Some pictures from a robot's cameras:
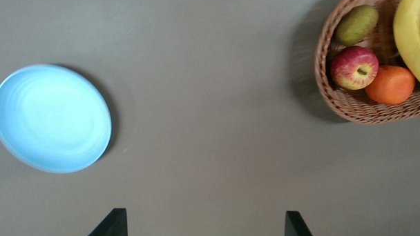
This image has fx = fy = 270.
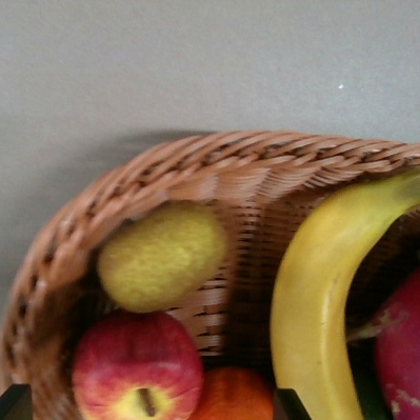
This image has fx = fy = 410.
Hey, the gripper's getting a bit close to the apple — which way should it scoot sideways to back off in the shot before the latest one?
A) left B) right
A
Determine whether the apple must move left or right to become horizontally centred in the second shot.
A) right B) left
A
